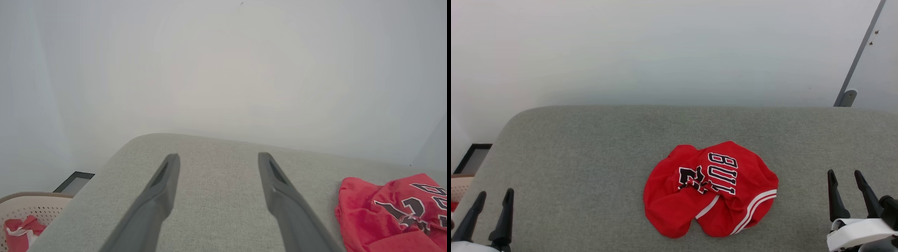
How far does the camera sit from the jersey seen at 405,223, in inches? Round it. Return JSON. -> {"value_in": 10}
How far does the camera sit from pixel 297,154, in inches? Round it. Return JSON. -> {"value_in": 20}
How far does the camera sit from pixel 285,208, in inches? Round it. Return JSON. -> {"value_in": 3}
